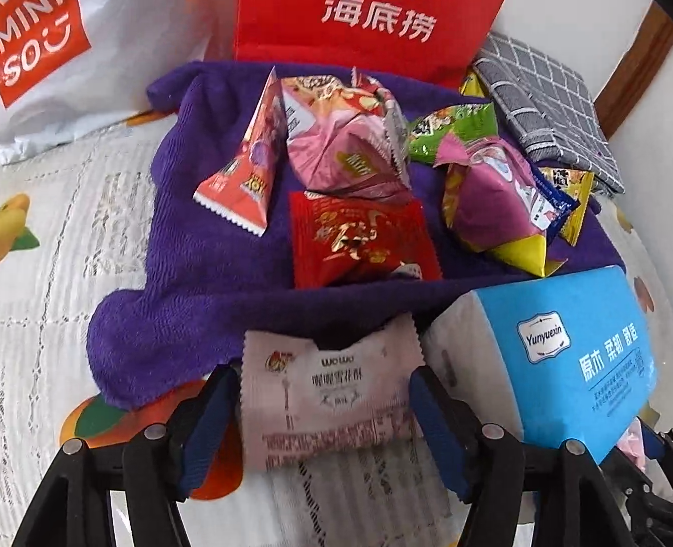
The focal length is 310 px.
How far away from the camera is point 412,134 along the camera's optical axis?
0.200m

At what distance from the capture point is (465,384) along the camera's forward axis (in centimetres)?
9.8

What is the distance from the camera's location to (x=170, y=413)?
10.1 centimetres

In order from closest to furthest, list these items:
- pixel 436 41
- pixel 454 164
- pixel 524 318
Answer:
pixel 524 318 < pixel 454 164 < pixel 436 41

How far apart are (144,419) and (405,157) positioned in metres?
0.184

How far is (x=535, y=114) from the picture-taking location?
0.232 meters

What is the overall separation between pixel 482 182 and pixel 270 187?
10.2 cm

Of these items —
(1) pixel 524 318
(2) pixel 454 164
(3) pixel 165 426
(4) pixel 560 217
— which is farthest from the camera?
(4) pixel 560 217

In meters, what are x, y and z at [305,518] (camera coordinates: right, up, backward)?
(-0.011, -0.095, -0.091)

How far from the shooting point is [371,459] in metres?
0.110

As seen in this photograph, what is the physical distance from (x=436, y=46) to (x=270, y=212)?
0.737ft

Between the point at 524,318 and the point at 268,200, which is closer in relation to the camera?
the point at 524,318

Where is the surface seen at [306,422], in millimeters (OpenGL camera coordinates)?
(-10, -53, -100)

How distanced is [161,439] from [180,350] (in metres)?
0.038

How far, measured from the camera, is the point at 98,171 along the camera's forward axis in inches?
6.07

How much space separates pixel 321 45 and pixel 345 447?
0.274 meters

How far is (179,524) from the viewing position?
1.61 inches

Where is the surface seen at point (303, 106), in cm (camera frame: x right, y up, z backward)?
(-1.6, 8.4, -13.8)

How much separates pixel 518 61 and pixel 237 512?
529 millimetres

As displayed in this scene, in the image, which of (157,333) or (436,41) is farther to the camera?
(436,41)

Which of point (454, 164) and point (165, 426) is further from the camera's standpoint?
point (454, 164)

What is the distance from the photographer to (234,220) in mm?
140

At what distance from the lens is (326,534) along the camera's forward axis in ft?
0.291
